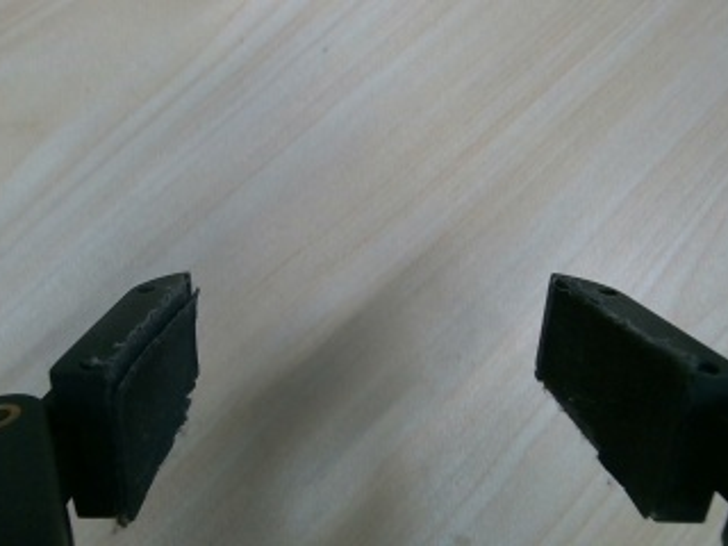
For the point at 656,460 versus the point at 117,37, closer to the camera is the point at 656,460.
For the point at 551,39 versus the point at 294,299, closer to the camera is the point at 294,299.
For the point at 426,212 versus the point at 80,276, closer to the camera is the point at 80,276.
